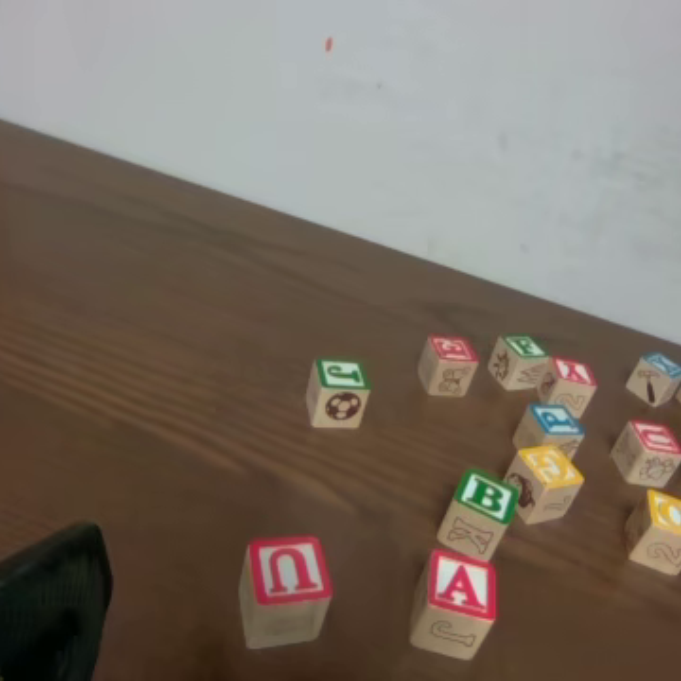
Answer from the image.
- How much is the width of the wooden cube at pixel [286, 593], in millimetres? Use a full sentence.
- The wooden cube at pixel [286, 593] is roughly 38 mm across.
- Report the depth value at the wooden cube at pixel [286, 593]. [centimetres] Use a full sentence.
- Relative to the camera, the wooden cube at pixel [286, 593] sits at a depth of 24.0 cm.
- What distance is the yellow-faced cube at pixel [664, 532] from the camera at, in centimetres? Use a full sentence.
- The camera sees the yellow-faced cube at pixel [664, 532] at a depth of 33.3 cm.
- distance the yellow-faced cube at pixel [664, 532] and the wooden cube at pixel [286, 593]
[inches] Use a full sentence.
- The real-world distance between the yellow-faced cube at pixel [664, 532] and the wooden cube at pixel [286, 593] is approximately 8.3 in.
